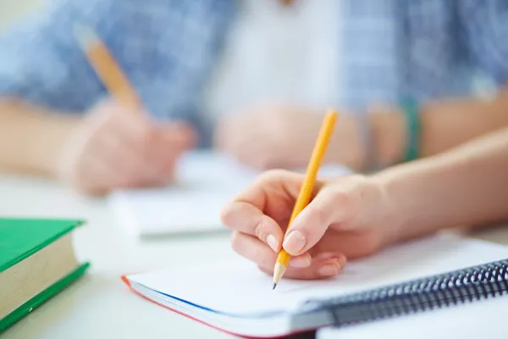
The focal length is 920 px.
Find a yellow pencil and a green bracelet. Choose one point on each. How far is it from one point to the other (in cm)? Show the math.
Yellow pencil: pixel (306, 186), depth ≈ 60.2 cm
Green bracelet: pixel (411, 129), depth ≈ 106.5 cm
Gap in the image plane ≈ 15.9 cm
Depth gap = 106.5 − 60.2 = 46.3 cm
Straight-line distance = √(gap in the image plane² + depth gap²) = √(15.9² + 46.3²) = 49.0 cm
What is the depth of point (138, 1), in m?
1.198
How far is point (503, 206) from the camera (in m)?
0.741
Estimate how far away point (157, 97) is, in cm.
125.8
